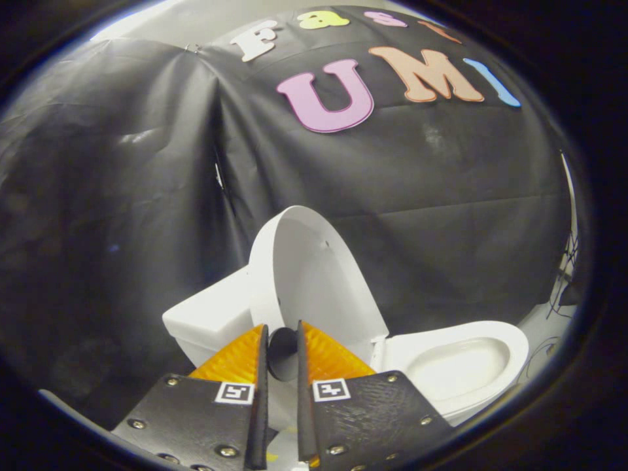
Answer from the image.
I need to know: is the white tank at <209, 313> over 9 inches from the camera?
No.
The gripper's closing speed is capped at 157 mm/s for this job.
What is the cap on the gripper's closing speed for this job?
The closing speed is capped at 157 mm/s.
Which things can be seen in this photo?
In view are a toilet, a two-fingered gripper, a dark cloth backdrop and some colourful letters.
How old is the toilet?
The photo can't show how old the toilet is.
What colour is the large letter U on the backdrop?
The letter U is pinkish purple.
